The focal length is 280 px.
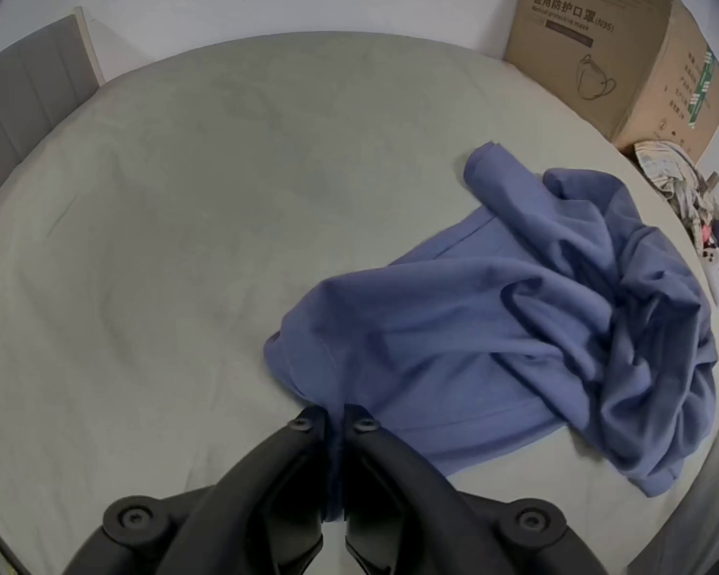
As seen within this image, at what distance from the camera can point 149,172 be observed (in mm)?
196

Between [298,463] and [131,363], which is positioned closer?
[298,463]

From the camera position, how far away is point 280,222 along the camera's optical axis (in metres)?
0.172

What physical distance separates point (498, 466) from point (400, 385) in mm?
72

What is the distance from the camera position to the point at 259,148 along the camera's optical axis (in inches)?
8.49

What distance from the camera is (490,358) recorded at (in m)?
0.143

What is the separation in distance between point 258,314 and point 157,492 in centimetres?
11.0

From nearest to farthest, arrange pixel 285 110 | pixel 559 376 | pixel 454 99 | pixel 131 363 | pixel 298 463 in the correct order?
pixel 298 463 → pixel 131 363 → pixel 559 376 → pixel 285 110 → pixel 454 99

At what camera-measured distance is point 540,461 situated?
0.373 ft

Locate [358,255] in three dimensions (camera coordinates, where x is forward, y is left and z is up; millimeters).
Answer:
(164, 0, 19)

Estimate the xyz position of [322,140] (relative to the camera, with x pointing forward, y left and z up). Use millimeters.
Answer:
(227, 32, 135)

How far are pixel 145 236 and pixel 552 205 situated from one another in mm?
326

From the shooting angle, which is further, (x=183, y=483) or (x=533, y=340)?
(x=533, y=340)

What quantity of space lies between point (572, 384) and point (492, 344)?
6.5cm

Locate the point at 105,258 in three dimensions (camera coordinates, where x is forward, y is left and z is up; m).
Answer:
(0.145, 0.187, 0.022)

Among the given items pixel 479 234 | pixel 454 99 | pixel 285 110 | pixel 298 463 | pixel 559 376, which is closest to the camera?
pixel 298 463

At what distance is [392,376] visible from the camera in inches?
5.21

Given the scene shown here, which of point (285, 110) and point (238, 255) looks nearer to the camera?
point (238, 255)

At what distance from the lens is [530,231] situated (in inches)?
6.84

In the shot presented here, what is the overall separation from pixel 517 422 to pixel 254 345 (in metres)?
0.149

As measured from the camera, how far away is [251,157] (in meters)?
0.208

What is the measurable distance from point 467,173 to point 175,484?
283 millimetres

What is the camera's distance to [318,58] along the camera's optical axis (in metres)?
0.395
